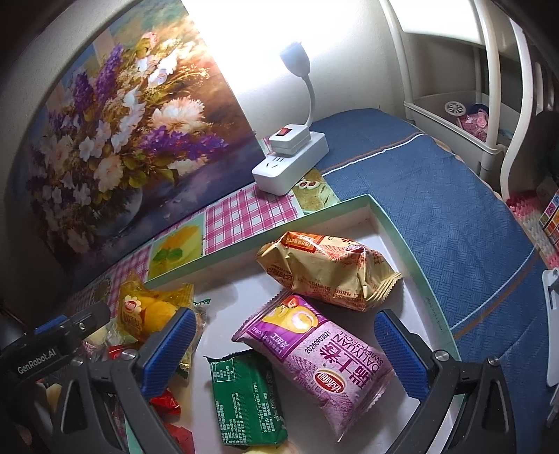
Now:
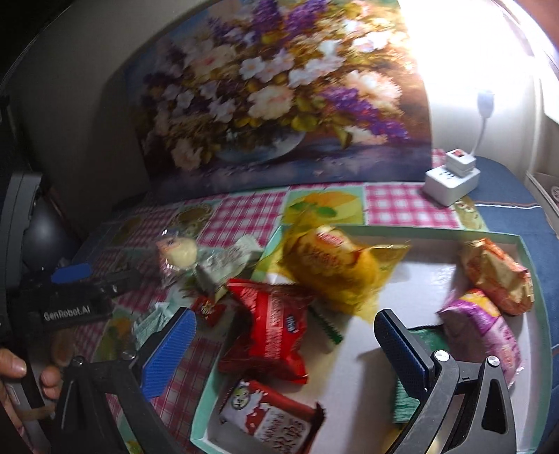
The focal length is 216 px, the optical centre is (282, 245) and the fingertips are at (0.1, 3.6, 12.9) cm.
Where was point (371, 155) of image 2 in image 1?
[201, 179]
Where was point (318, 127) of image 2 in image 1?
[148, 178]
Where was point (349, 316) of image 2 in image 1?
[193, 351]
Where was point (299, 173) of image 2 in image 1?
[155, 223]
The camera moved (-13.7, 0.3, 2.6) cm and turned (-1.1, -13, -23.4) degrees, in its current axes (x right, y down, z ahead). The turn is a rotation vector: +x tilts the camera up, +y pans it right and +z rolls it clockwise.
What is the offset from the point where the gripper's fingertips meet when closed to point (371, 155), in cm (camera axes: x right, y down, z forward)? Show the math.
In image 1: (201, 179)
Lens distortion: too large to triangulate
Estimated depth ≈ 28.1 cm
Right of the camera ≈ 13.2 cm
Down from the camera ≈ -13.4 cm
From the fingertips = (right, down, depth) - fingertips = (13.2, -13.4, 28.1) - (0.1, 3.6, 12.9) = (13.1, -17.0, 15.2) cm
Between the fingers? no
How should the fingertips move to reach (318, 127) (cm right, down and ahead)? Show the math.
In image 1: (148, 178)
Lens distortion: too large to triangulate
Estimated depth ≈ 28.4 cm
Right of the camera ≈ 5.2 cm
Down from the camera ≈ -17.6 cm
From the fingertips = (right, down, depth) - fingertips = (5.2, -17.6, 28.4) - (0.1, 3.6, 12.9) = (5.1, -21.2, 15.5) cm
Between the fingers? no
